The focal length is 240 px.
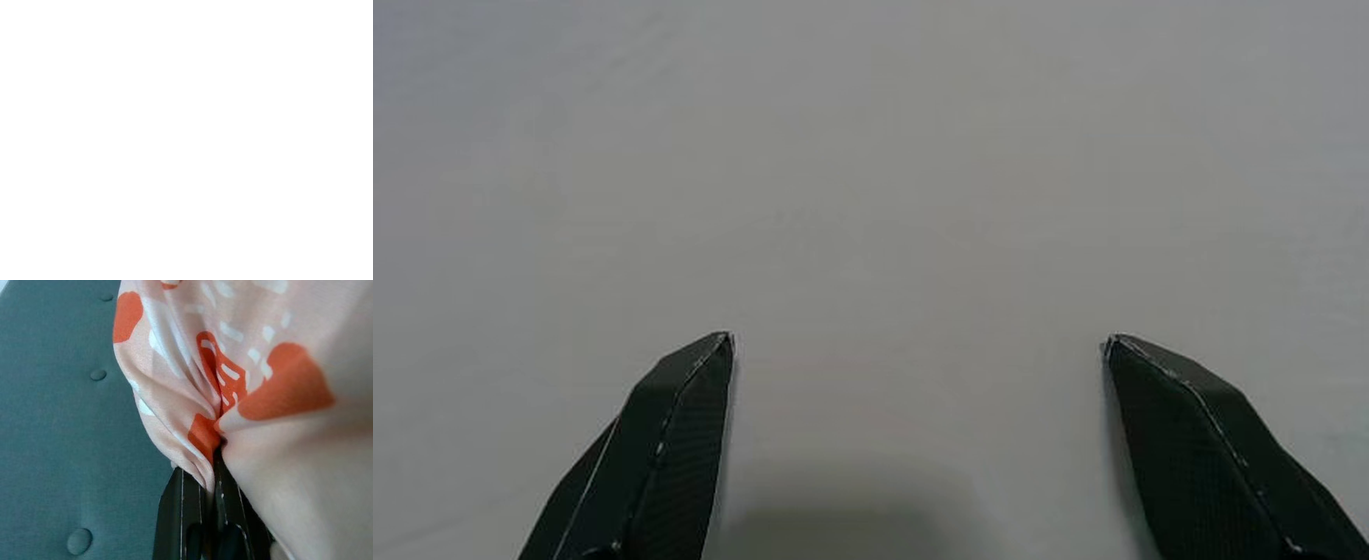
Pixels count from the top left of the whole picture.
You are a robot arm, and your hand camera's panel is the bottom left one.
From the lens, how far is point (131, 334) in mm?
88

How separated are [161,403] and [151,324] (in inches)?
1.05

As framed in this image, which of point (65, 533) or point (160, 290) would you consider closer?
point (160, 290)

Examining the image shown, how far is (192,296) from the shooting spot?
75mm

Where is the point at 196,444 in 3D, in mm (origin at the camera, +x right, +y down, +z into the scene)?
(3, 8, 80)

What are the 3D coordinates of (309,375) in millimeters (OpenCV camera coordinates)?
(35, -13, 67)

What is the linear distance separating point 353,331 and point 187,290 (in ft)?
0.16

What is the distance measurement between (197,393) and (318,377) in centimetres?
3.8

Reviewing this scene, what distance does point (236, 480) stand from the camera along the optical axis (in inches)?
2.86

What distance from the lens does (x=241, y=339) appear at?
0.07 metres

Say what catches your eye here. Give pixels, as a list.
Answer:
- dark teal tufted headboard (64, 426)

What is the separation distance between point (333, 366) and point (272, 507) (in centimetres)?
4.2

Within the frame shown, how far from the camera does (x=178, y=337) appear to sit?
0.263ft

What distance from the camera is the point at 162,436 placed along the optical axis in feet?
0.28

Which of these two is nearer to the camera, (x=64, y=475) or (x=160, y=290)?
(x=160, y=290)

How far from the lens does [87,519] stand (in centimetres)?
22.4

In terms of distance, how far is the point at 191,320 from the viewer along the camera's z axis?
0.253 feet
